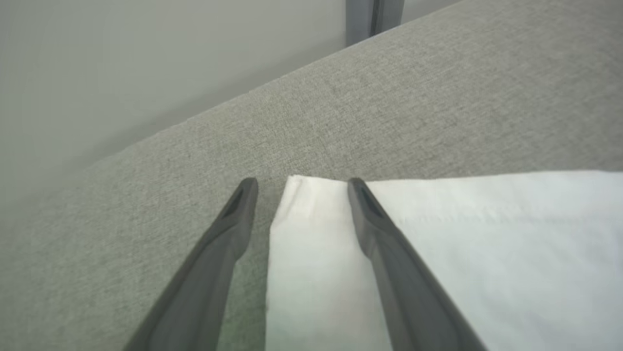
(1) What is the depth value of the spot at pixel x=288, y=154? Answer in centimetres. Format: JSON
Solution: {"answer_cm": 11.6}
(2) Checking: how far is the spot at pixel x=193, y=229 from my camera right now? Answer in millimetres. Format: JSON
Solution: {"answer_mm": 103}
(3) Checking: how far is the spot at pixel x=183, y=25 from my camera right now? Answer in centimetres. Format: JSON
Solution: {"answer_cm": 31.7}
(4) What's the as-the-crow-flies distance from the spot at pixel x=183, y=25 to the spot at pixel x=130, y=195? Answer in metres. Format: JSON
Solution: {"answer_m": 0.298}
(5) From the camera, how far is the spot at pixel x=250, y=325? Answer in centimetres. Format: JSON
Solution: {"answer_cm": 8.4}
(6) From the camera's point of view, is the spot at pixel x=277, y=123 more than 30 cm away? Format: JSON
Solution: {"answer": false}
